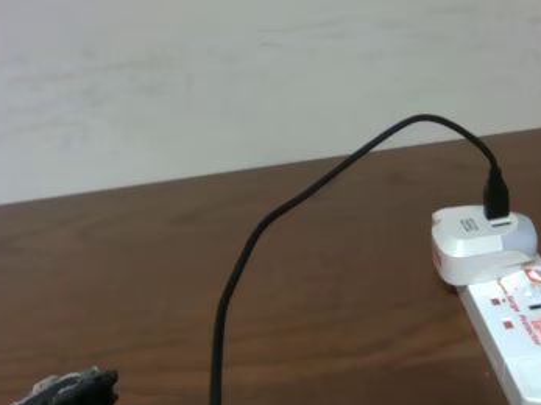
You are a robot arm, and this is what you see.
What's the distance to the spot at pixel (435, 373) from the camera position?
=> It's roughly 0.295 m from the lens.
Distance of the white adapter at (477, 240) relative to the spot at pixel (250, 362)?
=> I get 0.179 m.
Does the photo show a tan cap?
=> no
